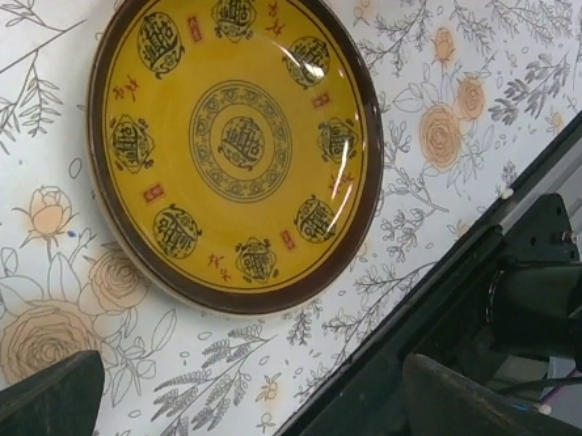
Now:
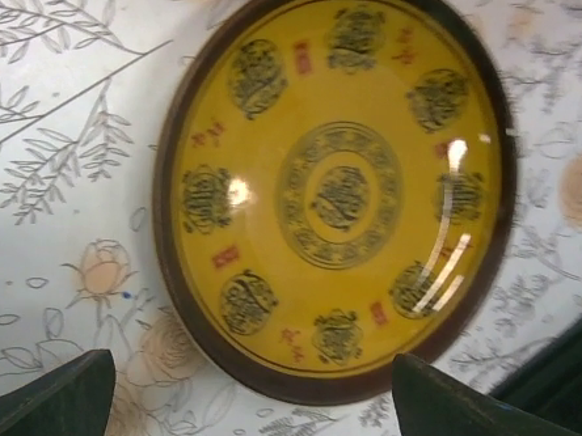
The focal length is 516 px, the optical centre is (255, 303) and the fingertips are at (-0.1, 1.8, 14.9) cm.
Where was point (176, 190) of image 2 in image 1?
[106, 134]
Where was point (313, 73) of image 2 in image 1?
[205, 42]
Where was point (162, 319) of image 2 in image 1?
[105, 254]
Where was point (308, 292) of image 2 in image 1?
[226, 222]
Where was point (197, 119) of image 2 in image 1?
[116, 76]
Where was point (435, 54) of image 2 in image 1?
[299, 24]
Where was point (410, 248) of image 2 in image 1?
[305, 183]
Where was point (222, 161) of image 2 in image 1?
[140, 113]
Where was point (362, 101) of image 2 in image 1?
[247, 64]
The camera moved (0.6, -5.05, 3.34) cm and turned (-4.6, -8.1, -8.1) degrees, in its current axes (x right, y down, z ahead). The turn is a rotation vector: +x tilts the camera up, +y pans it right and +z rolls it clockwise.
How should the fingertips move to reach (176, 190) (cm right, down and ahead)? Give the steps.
In image 1: (106, 134)
Lens distortion: small
With the camera's turn undone = (106, 134) rotated by (4.6, 8.1, 8.1) degrees = (207, 78)
Disparity in y = 78 - 190 = -112 px
Pixels from centre = 78 - 303 = -225 px
Depth = (focal length · move down - pixels from centre · move ahead) / disparity = (516 · (-5.05) - (-225) · 3.34) / (-112) = (-2605.8 - (-751.5)) / (-112) = -1854.3 / (-112) = 16.6 cm
Right of the camera = (x - centre x) · depth / focal length = (176 - 255) · 16.6 / 516 = -2.5 cm
Down from the camera = (y - centre y) · depth / focal length = (190 - 303) · 16.6 / 516 = -3.6 cm
From the fingertips = (right, down, depth) - fingertips = (-2.5, -3.6, 16.6) - (-0.1, 1.8, 14.9) = (-2.4, -5.4, 1.7) cm
Between the fingers? no
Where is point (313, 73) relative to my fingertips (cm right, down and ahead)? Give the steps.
In image 1: (205, 42)
Lens distortion: small
With the camera's turn undone = (205, 42) rotated by (4.6, 8.1, 8.1) degrees = (319, -12)
Disparity in y = -12 - 73 = -85 px
Pixels from centre = -12 - 303 = -315 px
Depth = (focal length · move down - pixels from centre · move ahead) / disparity = (516 · (-5.05) - (-315) · 3.34) / (-85) = (-2605.8 - (-1052.1)) / (-85) = -1553.7 / (-85) = 18.3 cm
Right of the camera = (x - centre x) · depth / focal length = (313 - 255) · 18.3 / 516 = 2.1 cm
Down from the camera = (y - centre y) · depth / focal length = (73 - 303) · 18.3 / 516 = -8.2 cm
From the fingertips = (right, down, depth) - fingertips = (2.1, -8.2, 18.3) - (-0.1, 1.8, 14.9) = (2.2, -10.0, 3.4) cm
Between the fingers? no
